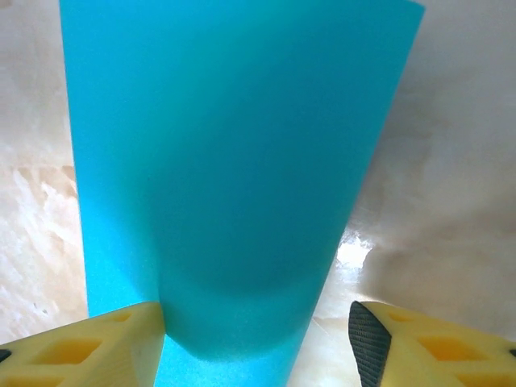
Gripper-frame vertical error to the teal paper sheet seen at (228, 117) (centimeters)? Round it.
up 5 cm

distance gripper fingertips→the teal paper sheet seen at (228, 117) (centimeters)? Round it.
6 cm

